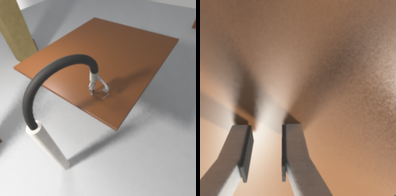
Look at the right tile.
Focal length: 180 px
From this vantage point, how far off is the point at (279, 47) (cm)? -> 7.5
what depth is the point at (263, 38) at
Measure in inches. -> 2.8
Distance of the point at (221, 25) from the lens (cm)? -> 6.8
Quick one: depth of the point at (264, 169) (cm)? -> 14.5
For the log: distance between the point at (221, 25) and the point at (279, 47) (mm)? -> 23
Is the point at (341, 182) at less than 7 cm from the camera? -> no
